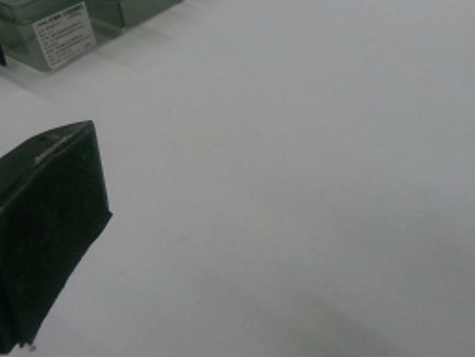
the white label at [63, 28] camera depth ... 230 mm
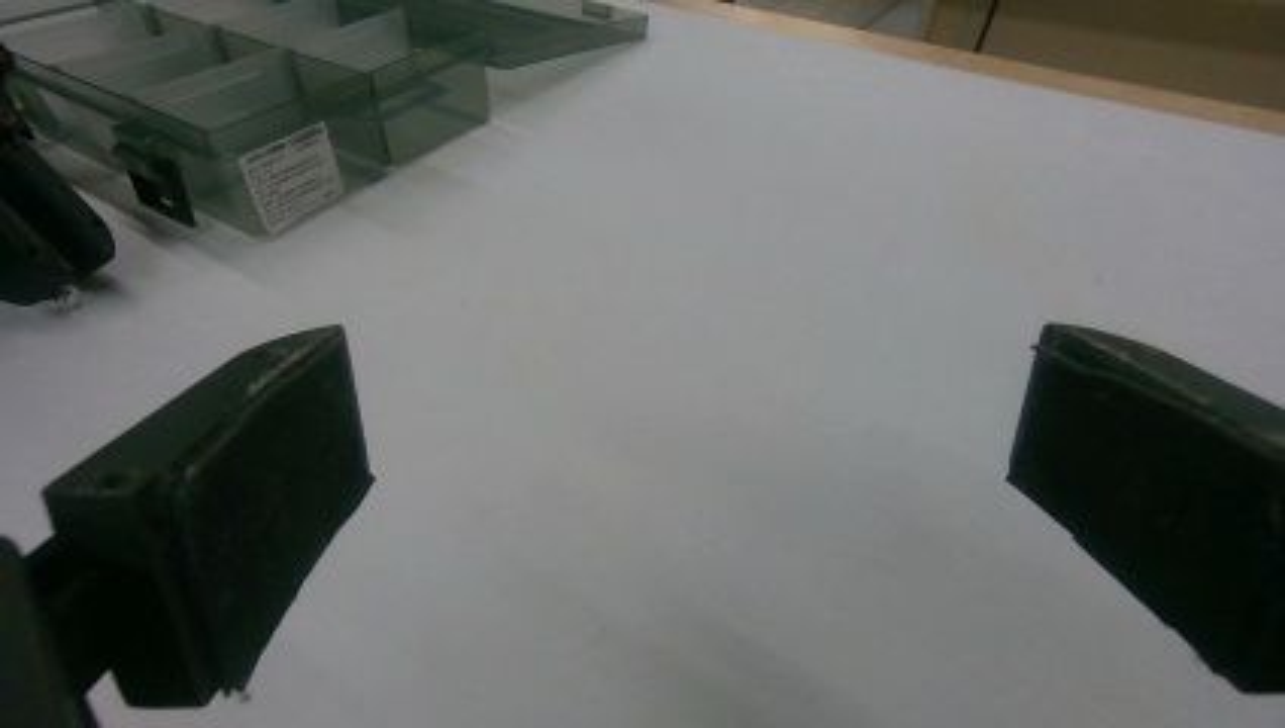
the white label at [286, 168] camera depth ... 228 mm
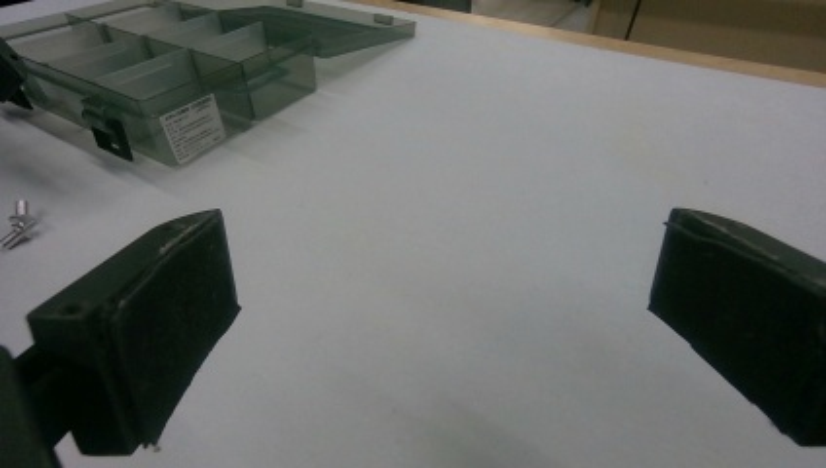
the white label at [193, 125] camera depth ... 235 mm
